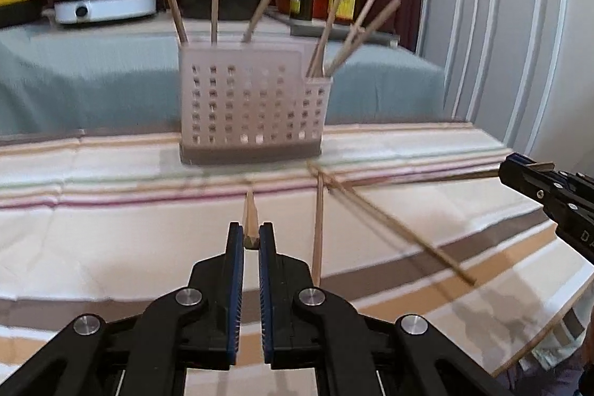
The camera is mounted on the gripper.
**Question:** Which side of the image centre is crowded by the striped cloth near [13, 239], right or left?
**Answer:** Left

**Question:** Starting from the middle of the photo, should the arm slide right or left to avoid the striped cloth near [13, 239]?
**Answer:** Right

